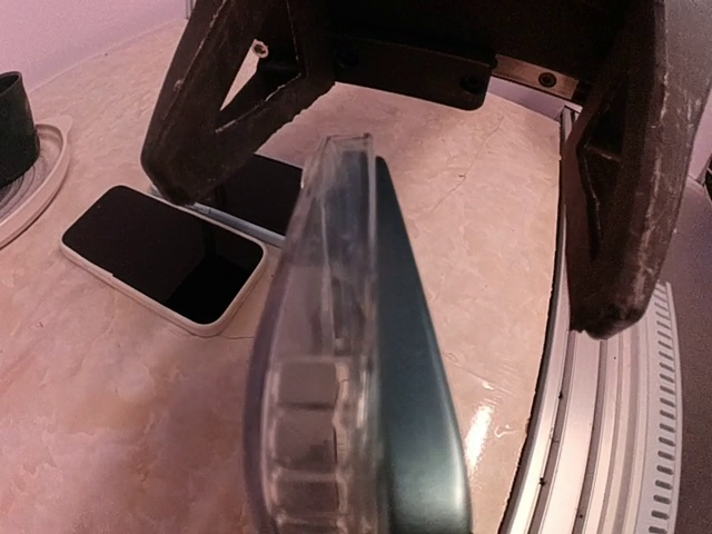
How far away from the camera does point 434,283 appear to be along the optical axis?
0.866 ft

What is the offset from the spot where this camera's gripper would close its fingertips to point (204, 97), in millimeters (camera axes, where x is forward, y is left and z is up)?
(-25, 32, 84)

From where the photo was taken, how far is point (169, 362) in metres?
0.202

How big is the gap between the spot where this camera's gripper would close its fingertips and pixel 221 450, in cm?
11.5

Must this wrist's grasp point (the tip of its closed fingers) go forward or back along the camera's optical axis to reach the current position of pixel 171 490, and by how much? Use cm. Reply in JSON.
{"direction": "forward", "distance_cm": 6.3}

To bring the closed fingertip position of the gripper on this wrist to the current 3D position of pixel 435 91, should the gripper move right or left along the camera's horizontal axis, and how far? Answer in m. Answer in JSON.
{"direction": "right", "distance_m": 0.023}

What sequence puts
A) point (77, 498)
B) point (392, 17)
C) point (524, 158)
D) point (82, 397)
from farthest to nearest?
point (524, 158) → point (82, 397) → point (77, 498) → point (392, 17)

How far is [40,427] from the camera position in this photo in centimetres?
15.9

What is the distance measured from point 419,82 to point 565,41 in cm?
4.6

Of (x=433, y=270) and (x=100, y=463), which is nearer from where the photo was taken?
(x=100, y=463)

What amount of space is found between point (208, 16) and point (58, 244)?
0.881ft

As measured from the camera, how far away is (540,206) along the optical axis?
34.0cm

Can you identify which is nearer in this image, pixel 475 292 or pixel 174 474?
pixel 174 474

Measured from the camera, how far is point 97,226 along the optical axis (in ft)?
0.786

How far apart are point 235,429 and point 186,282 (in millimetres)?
95

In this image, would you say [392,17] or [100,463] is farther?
[100,463]

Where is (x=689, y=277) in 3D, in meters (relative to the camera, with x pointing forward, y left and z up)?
(0.309, -0.348, -0.011)

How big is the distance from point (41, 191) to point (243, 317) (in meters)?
0.208

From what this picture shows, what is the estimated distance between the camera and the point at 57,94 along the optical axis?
394 mm

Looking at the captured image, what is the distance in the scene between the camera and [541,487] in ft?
0.592

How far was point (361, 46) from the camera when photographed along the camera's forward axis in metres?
0.105

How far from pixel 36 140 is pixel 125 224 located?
0.577ft

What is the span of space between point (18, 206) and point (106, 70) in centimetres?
31.4

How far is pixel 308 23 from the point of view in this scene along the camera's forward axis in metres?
0.096

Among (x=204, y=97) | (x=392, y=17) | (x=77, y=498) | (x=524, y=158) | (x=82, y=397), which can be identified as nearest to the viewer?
(x=204, y=97)

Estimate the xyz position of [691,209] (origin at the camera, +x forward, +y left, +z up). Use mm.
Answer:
(401, -462, 80)

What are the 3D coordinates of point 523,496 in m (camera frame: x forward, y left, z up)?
(0.175, -0.090, -0.124)
